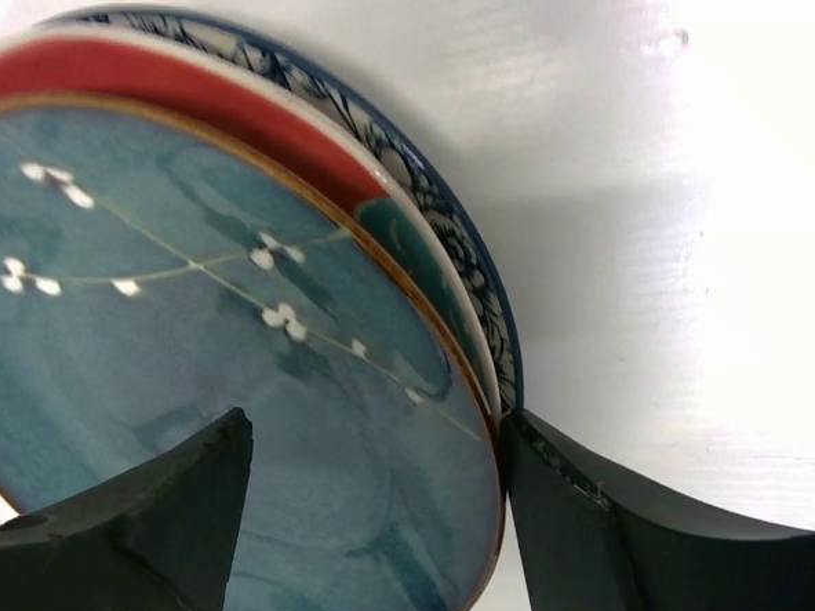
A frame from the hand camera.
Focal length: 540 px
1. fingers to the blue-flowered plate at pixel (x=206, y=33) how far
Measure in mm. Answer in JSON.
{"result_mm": 105}
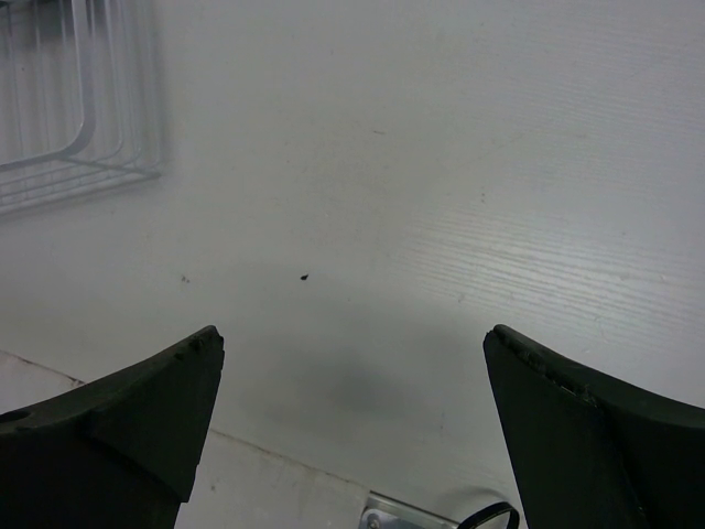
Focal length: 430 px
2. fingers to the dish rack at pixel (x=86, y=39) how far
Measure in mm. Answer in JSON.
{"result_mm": 434}
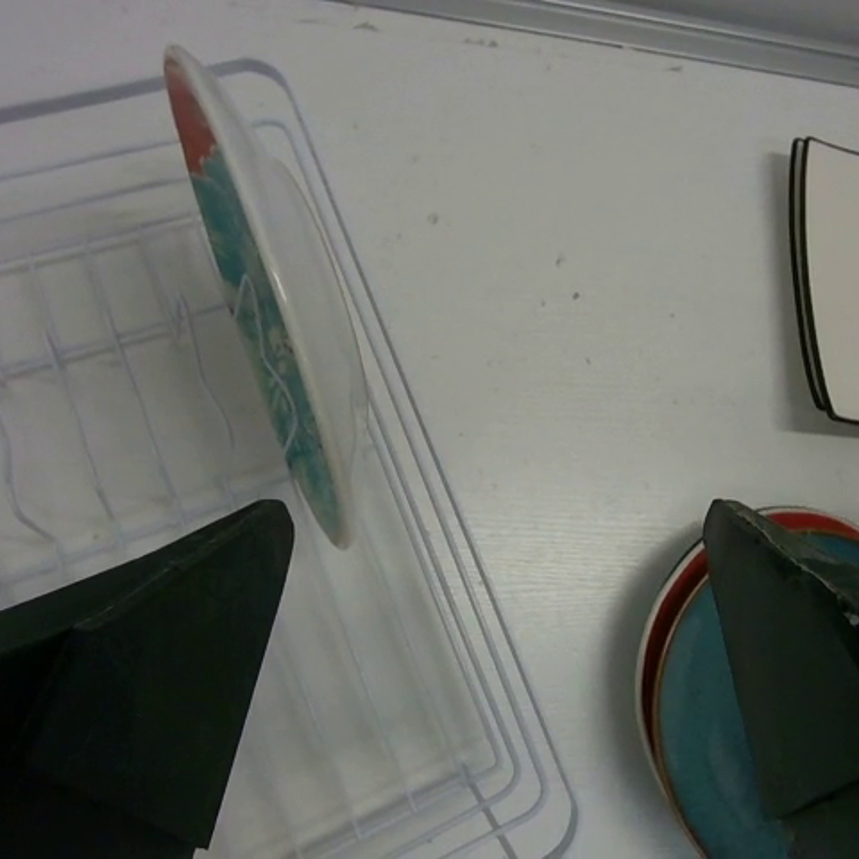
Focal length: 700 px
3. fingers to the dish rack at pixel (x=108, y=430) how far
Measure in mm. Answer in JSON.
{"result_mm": 329}
